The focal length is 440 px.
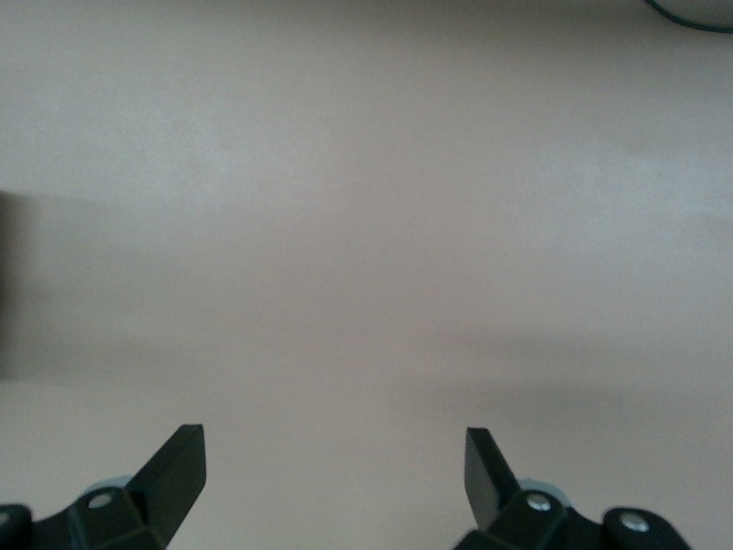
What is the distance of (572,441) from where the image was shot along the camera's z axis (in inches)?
23.33

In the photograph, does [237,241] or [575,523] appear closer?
[575,523]

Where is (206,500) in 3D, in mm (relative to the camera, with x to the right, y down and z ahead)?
(-224, 307, 605)

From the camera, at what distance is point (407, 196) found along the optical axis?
22.03 inches

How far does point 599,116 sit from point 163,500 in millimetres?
608

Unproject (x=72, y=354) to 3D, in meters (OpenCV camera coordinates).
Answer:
(-0.394, 0.103, 0.583)

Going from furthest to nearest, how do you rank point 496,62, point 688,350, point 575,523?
point 688,350, point 496,62, point 575,523

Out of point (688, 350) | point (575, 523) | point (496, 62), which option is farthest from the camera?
point (688, 350)

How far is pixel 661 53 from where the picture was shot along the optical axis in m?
0.540

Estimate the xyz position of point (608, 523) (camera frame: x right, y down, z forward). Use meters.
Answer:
(0.053, 0.054, 0.096)

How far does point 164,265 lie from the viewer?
0.570 metres

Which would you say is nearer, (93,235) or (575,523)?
(575,523)

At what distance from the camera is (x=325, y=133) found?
1.810 ft

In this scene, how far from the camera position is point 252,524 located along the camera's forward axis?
60.8 cm

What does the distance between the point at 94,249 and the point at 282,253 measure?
0.801 ft

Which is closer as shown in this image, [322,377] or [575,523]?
[575,523]

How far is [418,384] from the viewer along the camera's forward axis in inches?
23.05

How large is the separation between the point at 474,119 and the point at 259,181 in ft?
0.918

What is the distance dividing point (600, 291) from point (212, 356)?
51.4cm

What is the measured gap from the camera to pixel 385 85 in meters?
0.545

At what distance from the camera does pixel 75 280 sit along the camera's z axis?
57.3cm

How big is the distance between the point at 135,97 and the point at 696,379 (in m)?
0.812

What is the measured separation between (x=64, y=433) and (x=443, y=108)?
66.0 cm
